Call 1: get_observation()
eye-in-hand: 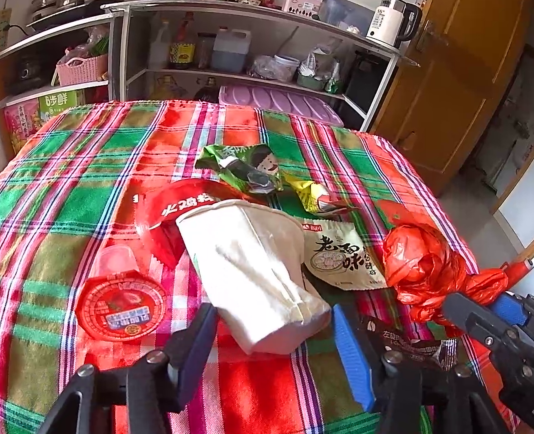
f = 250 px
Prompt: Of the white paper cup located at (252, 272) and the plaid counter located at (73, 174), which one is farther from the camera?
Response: the plaid counter

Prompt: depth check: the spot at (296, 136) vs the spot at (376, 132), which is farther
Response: the spot at (376, 132)

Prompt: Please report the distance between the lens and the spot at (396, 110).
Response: approx. 1025 millimeters

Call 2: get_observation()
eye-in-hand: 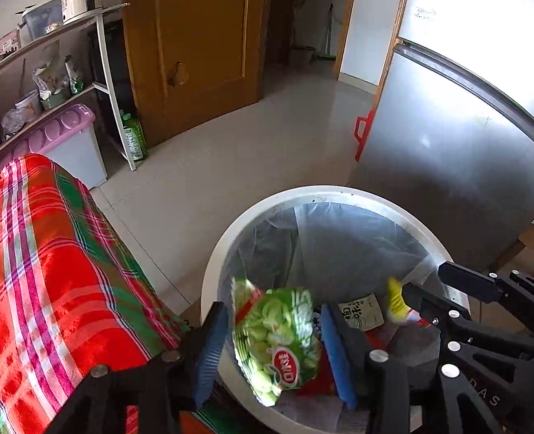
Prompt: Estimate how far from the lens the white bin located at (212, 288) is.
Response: approx. 173 millimeters

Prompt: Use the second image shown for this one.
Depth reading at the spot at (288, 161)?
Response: approx. 1098 millimeters

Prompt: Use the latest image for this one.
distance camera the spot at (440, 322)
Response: approx. 109 millimeters

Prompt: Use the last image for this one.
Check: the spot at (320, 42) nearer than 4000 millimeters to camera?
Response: yes

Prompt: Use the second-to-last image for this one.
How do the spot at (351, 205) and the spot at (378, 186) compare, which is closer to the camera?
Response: the spot at (351, 205)

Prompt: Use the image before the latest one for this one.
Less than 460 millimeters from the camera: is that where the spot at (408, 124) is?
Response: no

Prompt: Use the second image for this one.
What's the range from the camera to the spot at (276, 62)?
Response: approx. 2345 millimeters

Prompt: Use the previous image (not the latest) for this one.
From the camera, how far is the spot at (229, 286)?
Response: approx. 110 millimeters

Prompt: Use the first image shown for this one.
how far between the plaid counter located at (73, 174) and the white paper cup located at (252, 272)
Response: approx. 205 millimeters

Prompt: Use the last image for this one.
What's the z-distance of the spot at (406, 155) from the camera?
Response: approx. 525 millimeters

